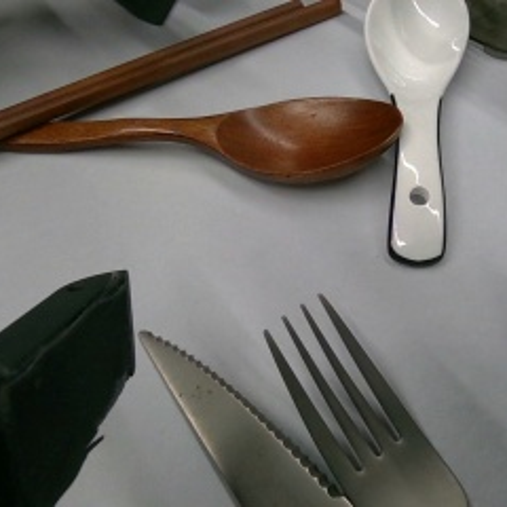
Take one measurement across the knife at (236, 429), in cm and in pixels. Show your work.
True size ≈ 1.5 cm
Edges: (209, 457), (255, 411)
Size in the image = sqrt((255 - 209)^2 + (457 - 411)^2) = 65 px
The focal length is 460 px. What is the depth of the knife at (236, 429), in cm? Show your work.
Distance from the camera = focal length * true size / size in the image = 460 * 1.5 / 65 = 10.6 cm
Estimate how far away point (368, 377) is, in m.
0.119
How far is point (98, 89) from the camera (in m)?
0.188
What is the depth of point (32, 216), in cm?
16.5
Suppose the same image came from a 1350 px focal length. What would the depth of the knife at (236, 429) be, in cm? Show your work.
Distance from the camera = focal length * true size / size in the image = 1350 * 1.5 / 65 = 31.2 cm
